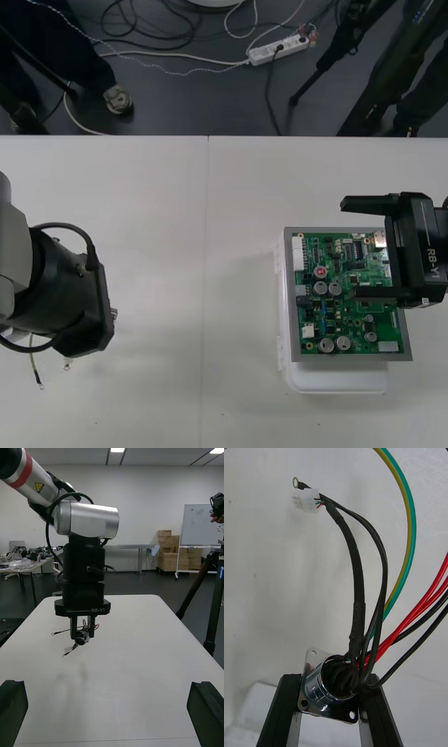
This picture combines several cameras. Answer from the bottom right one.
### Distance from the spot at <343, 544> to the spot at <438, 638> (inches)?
7.5 in

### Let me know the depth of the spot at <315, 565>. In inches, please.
9.4 in

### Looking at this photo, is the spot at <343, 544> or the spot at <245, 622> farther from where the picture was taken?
The spot at <245, 622>

